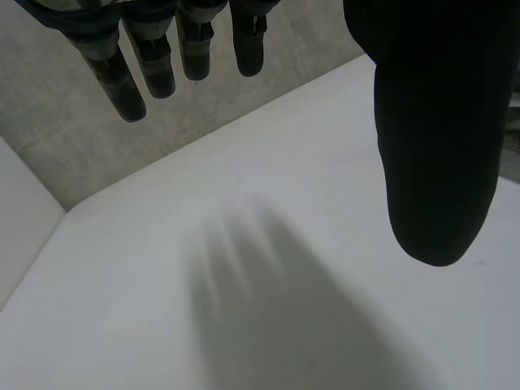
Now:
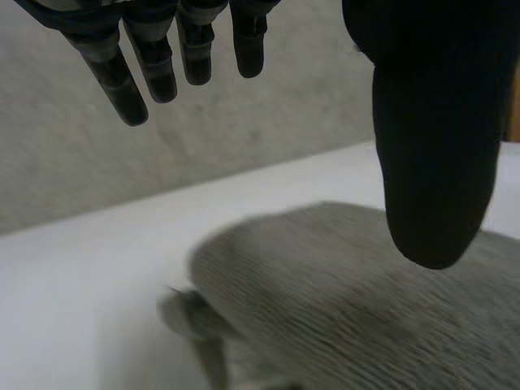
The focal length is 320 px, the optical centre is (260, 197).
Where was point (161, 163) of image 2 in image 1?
[296, 55]
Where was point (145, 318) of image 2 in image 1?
[361, 150]
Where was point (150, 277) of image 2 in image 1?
[343, 130]
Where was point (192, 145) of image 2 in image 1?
[322, 29]
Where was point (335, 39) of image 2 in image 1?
out of view
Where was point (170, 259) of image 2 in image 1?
[351, 117]
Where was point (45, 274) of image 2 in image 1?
[248, 151]
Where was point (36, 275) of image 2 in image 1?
[243, 153]
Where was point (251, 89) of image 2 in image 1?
out of view
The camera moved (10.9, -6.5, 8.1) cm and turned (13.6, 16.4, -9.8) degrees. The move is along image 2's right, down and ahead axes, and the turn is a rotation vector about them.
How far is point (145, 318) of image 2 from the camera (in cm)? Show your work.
In image 1: (361, 150)
Lens distortion: small
Corrected for the turn = (361, 150) rotated by (-13.6, -16.4, 9.8) degrees = (266, 236)
Disparity in x = 266 - 145 = 121 px
Pixels from centre = 266 - 260 = 6 px
Depth = (focal length · move right - pixels from centre · move ahead) / disparity = (320 · 10.9 - 6 · 8.1) / 121 = (3488 - 48.6) / 121 = 3439.4 / 121 = 28.4 cm
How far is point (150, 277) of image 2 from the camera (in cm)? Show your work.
In image 1: (343, 130)
Lens distortion: small
Corrected for the turn = (343, 130) rotated by (-13.6, -16.4, 9.8) degrees = (252, 215)
Disparity in x = 252 - 150 = 102 px
Pixels from centre = 252 - 260 = -8 px
Depth = (focal length · move right - pixels from centre · move ahead) / disparity = (320 · 10.9 - (-8) · 8.1) / 102 = (3488 - (-64.8)) / 102 = 3552.8 / 102 = 34.8 cm
